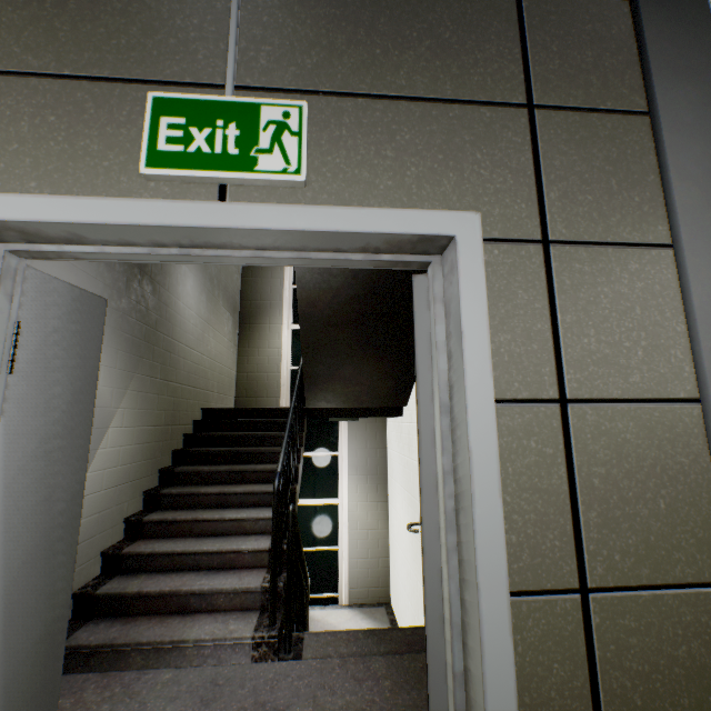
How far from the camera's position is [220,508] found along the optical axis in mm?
3547

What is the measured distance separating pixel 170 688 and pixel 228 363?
4.92 metres

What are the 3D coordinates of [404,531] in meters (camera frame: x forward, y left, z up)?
(5.40, -0.75, -2.68)

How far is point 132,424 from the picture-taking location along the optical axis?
3.33 metres

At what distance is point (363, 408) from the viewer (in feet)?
18.2

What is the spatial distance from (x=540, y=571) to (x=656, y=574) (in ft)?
1.07

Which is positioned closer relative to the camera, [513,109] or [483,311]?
[483,311]

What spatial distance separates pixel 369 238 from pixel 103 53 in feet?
3.38

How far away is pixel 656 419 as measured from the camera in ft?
3.43

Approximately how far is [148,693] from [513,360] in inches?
109

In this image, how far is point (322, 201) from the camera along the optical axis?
42.9 inches

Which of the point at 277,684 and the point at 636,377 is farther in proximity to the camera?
the point at 277,684

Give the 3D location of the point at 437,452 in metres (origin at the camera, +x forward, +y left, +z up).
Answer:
(1.11, -0.26, -0.30)

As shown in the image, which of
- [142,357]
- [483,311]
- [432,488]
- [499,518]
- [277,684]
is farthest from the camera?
[142,357]

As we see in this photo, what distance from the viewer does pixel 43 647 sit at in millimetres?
1230

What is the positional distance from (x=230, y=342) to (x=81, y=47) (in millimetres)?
5776

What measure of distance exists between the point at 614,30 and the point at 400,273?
2.25m

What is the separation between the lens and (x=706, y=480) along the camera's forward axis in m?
1.03

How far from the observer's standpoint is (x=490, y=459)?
0.94 m

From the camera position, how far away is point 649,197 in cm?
118

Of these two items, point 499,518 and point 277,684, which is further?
point 277,684

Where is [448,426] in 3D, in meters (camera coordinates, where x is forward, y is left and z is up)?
(1.08, -0.28, -0.21)

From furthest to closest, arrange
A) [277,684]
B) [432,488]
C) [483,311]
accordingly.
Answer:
[277,684]
[432,488]
[483,311]
